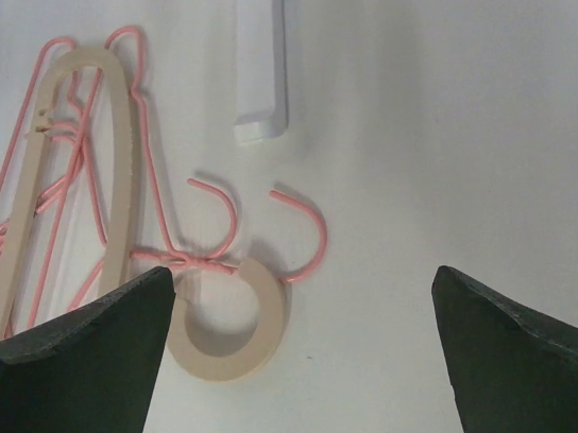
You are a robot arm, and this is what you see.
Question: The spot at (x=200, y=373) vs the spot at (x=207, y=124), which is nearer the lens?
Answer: the spot at (x=200, y=373)

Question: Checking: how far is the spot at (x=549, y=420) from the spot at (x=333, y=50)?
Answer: 291 mm

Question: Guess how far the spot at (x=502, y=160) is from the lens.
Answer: 262 mm

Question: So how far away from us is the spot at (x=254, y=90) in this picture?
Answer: 314 mm

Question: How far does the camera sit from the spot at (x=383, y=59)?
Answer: 309 mm

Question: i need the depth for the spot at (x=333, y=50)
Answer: 324 mm

